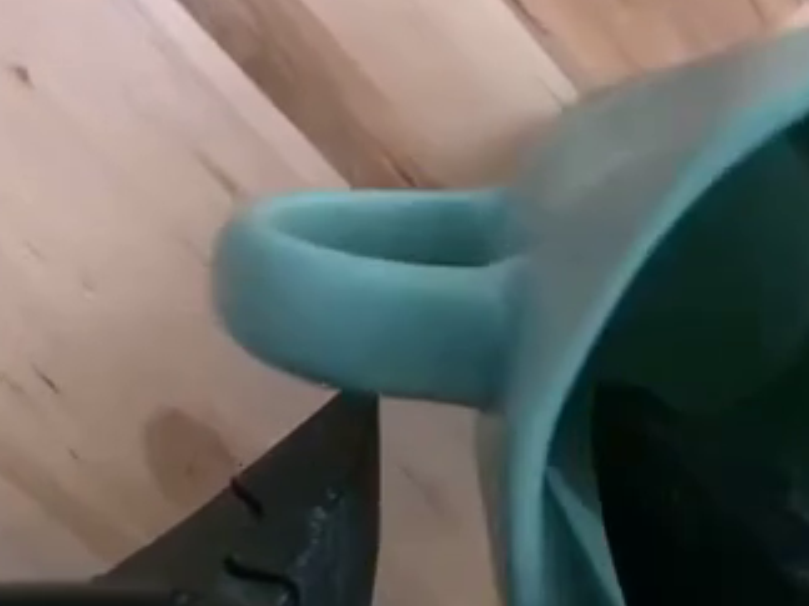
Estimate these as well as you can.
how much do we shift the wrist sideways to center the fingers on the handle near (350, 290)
17 mm left
